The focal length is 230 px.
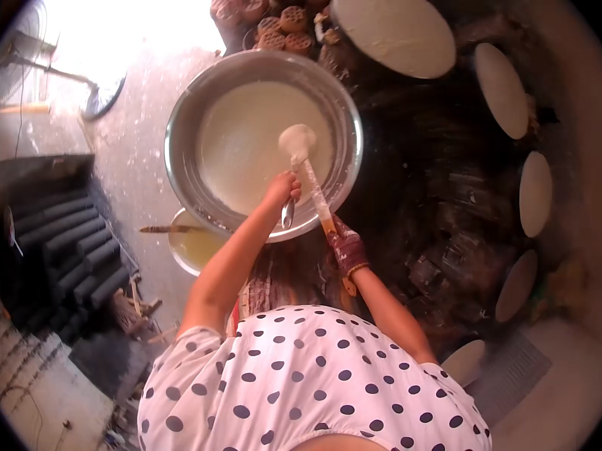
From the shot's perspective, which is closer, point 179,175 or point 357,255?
point 357,255

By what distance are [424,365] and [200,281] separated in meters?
0.406

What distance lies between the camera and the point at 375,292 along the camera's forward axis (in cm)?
44.5

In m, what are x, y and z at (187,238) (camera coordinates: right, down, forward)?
(-0.408, 0.044, 0.760)

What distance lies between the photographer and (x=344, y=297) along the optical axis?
30.45 inches

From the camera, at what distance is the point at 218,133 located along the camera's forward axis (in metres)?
0.684

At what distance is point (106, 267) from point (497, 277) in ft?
8.156

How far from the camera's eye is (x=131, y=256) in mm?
1449

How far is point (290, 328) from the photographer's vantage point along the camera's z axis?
12.57 inches

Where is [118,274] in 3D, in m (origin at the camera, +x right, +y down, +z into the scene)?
(-1.462, 0.384, 1.388)

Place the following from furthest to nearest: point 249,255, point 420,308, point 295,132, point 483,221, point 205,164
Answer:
point 420,308, point 483,221, point 205,164, point 295,132, point 249,255

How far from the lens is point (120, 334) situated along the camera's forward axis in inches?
53.02

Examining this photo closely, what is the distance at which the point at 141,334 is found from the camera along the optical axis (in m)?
1.384

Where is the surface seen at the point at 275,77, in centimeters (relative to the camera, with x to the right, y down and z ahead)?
(-8.6, -48.4, 64.0)

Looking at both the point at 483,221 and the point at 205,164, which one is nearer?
the point at 205,164

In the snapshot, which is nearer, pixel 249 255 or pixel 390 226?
pixel 249 255

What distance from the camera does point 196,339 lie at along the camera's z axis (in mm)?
253

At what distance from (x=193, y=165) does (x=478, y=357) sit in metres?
1.557

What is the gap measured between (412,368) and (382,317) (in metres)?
0.165

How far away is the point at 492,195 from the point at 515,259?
0.320 meters

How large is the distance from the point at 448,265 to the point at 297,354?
3.857 ft

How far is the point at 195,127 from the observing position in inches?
25.05

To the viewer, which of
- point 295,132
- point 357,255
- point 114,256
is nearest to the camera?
point 357,255
